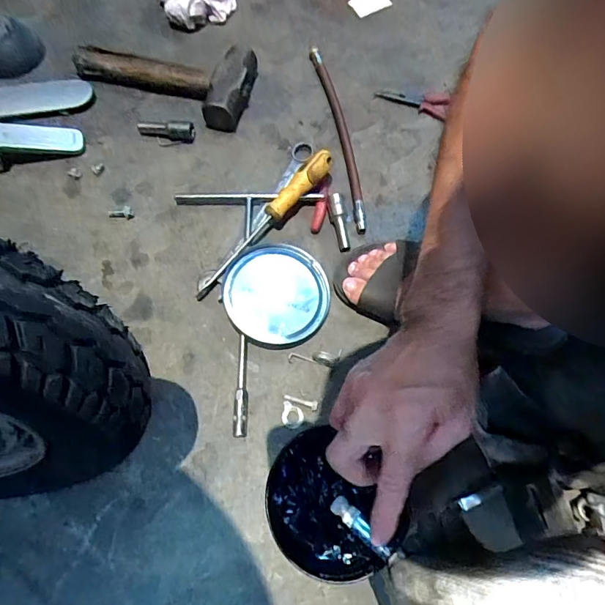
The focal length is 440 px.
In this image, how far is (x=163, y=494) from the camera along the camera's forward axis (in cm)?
46.7

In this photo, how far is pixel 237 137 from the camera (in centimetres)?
64.9

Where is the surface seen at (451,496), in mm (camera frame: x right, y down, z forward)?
(158, 205, 468)

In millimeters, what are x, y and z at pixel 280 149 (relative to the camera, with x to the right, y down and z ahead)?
(-32, -223, 646)

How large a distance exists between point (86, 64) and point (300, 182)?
39.0cm

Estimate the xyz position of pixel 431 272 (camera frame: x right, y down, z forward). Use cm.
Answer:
(9.6, -2.2, 33.2)

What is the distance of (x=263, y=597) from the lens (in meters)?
0.432

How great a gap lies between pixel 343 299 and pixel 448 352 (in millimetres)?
250

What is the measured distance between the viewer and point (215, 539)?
1.486 ft

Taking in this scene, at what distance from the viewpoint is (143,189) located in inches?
23.69

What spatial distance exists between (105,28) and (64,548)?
0.796 metres

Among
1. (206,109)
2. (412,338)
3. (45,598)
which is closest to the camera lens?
(412,338)

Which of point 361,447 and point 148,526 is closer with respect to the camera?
point 361,447

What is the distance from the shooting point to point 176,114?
2.082ft

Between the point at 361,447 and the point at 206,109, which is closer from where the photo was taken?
the point at 361,447

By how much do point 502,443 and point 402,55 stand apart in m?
0.617

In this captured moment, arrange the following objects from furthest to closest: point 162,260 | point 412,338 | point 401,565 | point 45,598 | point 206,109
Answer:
point 206,109
point 162,260
point 45,598
point 412,338
point 401,565

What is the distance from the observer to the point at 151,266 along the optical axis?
565mm

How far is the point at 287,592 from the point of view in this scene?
1.423ft

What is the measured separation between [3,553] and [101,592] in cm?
11.0

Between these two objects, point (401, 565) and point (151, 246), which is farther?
point (151, 246)

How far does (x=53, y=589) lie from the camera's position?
0.435 m

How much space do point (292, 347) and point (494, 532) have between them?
0.287 m
